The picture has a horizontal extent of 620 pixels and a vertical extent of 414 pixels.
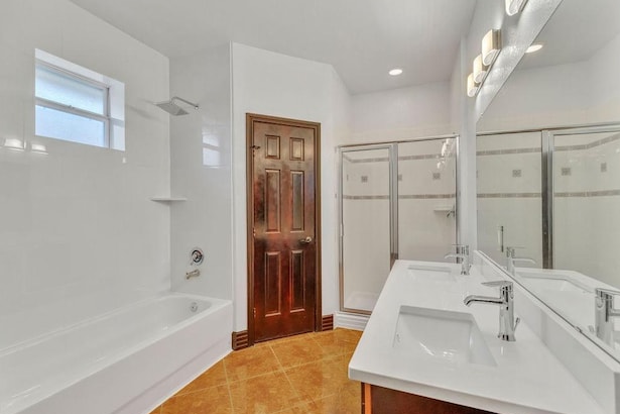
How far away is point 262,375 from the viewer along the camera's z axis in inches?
82.4

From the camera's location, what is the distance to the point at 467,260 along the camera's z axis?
196 centimetres

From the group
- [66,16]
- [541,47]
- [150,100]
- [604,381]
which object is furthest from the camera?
[150,100]

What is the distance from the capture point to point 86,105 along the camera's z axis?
2.22m

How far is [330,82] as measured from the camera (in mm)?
2912

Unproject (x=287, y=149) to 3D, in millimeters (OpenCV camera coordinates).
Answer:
(-211, -538, 2717)

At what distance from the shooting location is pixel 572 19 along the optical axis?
862 millimetres

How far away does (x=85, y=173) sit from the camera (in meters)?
2.12

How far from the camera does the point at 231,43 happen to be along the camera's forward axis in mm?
2500

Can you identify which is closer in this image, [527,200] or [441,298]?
[527,200]

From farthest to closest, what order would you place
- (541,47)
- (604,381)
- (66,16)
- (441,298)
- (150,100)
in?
(150,100)
(66,16)
(441,298)
(541,47)
(604,381)

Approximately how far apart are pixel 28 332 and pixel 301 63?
294 cm

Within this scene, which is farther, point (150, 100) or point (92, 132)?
point (150, 100)

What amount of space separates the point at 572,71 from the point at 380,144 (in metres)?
2.17

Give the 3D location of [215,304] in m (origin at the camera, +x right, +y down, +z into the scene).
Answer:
(-0.81, 0.83, 2.45)

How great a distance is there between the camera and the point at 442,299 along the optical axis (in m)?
1.43

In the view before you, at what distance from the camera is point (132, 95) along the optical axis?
248cm

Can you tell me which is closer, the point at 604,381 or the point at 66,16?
the point at 604,381

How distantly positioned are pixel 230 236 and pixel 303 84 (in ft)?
5.29

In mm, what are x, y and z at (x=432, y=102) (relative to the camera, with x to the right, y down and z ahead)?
(1441, -1224, 3394)

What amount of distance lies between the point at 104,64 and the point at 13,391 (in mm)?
2260

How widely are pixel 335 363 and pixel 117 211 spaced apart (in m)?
2.15

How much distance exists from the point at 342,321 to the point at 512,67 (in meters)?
2.49
